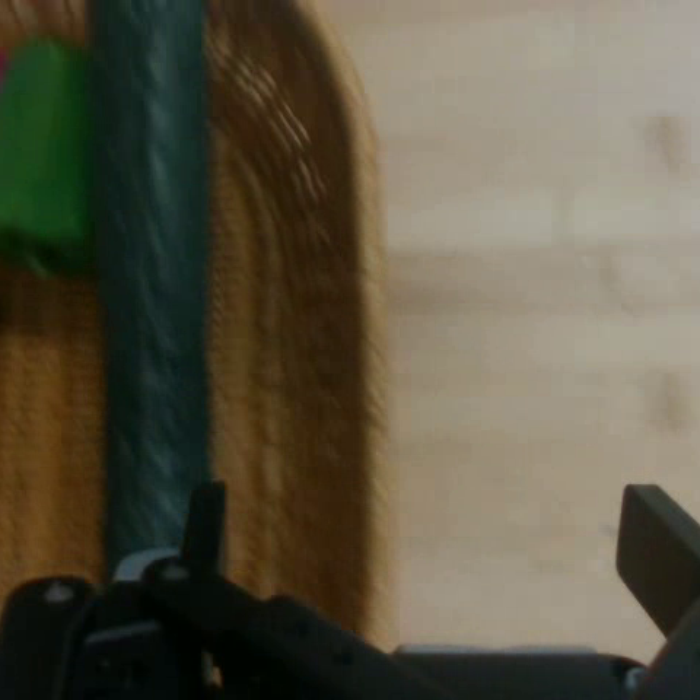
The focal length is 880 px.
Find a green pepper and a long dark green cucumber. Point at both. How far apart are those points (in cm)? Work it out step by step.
Green pepper: at (26, 196), depth ~ 31.6 cm
Long dark green cucumber: at (146, 43), depth ~ 27.4 cm
Gap across the image ~ 6.3 cm
Depth gap = 31.6 - 27.4 = 4.2 cm
Distance = sqrt(gap across the image**2 + depth gap**2) = sqrt(6.3**2 + 4.2**2) = 7.6 cm
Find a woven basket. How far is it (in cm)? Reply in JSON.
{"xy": [13, 514], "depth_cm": 35.7}
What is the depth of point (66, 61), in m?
0.321
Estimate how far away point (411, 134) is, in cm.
35.8
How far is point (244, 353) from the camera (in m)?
0.350
